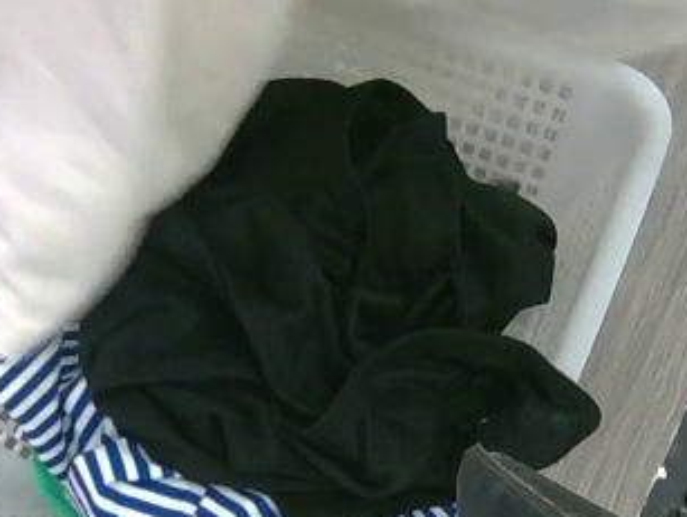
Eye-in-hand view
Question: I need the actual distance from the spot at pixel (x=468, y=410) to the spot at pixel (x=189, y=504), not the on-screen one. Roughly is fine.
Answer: 5 in

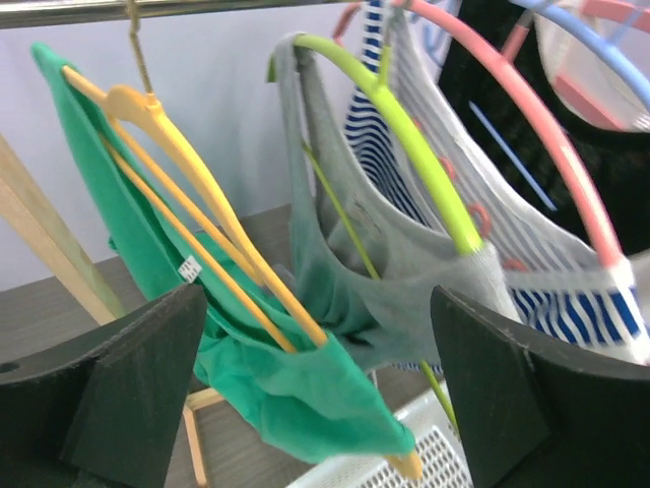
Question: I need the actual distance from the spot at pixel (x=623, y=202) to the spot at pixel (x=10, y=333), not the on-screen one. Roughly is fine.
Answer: 31 in

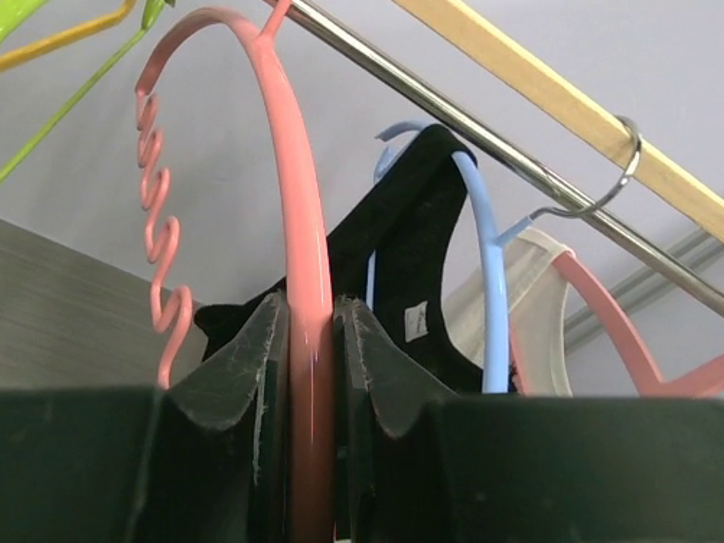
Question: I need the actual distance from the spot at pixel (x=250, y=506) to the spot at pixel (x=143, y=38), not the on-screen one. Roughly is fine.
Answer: 23 in

